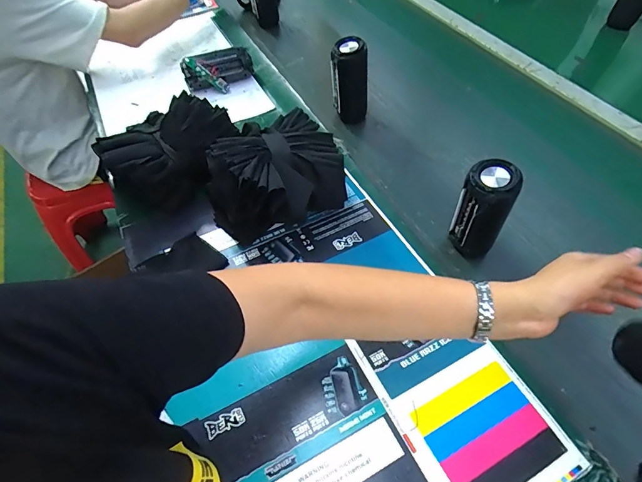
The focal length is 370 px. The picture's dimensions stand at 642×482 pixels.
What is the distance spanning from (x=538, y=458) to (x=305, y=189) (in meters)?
0.401

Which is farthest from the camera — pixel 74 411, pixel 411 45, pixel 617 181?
pixel 411 45

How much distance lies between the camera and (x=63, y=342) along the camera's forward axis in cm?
16.8

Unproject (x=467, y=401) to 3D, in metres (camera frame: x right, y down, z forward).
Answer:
(0.165, 0.181, 0.417)

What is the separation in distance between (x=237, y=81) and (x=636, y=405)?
2.664 ft

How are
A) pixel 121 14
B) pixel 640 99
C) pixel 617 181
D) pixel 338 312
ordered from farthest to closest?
1. pixel 640 99
2. pixel 121 14
3. pixel 617 181
4. pixel 338 312

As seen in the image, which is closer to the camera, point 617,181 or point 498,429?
point 498,429

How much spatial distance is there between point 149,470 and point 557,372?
45.1 centimetres

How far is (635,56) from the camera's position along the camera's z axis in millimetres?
1046

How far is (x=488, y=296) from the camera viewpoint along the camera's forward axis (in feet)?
1.111

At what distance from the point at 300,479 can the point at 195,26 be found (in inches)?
36.44

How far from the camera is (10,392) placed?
146 mm

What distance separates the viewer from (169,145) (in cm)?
55.8

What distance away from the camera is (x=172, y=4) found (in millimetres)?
770

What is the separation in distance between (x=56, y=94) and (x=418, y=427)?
921 millimetres

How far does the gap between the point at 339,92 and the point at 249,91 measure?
20.4 centimetres

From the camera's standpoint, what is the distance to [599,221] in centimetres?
58.2

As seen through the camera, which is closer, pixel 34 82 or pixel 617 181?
pixel 617 181

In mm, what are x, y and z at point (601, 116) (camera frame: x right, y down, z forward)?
(530, -235, 699)

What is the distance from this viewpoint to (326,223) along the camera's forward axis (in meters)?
0.573

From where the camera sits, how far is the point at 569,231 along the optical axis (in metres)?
0.580

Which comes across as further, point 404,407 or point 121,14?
point 121,14

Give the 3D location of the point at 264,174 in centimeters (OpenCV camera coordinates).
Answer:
(-7.3, -8.5, 47.9)
